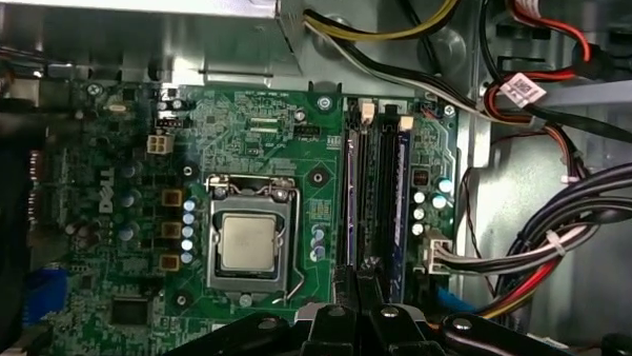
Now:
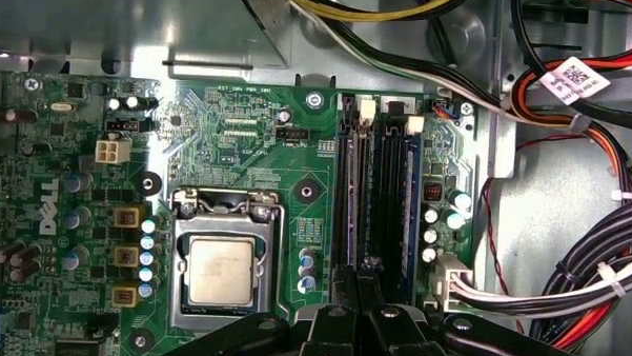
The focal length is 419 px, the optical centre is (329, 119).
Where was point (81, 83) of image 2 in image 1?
[133, 89]
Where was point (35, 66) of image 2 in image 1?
[94, 74]
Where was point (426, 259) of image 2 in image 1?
[415, 232]
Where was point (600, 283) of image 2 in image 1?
[548, 245]
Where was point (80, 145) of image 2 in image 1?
[132, 139]
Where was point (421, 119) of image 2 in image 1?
[411, 118]
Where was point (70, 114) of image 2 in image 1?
[125, 113]
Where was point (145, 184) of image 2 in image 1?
[185, 171]
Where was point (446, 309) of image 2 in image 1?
[431, 271]
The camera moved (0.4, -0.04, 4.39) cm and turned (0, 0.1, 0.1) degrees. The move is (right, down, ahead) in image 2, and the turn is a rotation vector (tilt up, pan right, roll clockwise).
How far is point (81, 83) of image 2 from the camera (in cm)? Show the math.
In image 1: (133, 89)
Lens distortion: small
Without the rotation = (133, 89) rotated by (0, -0.1, -0.1) degrees = (132, 89)
Disparity in x = 132 - 81 = 51 px
Pixels from centre = 132 - 329 = -197 px
Depth = (focal length * move right - pixels from centre * move ahead) / disparity = (419 * 0.4 - (-197) * 4.39) / 51 = (167.6 - (-864.83)) / 51 = 1032.43 / 51 = 20.2 cm
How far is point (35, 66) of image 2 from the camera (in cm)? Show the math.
In image 1: (94, 74)
Lens distortion: small
Without the rotation = (94, 74) rotated by (0, -0.1, -0.1) degrees = (93, 74)
Disparity in x = 93 - 35 = 58 px
Pixels from centre = 93 - 329 = -236 px
Depth = (focal length * move right - pixels from centre * move ahead) / disparity = (419 * 0.4 - (-236) * 4.39) / 58 = (167.6 - (-1036.04)) / 58 = 1203.64 / 58 = 20.8 cm
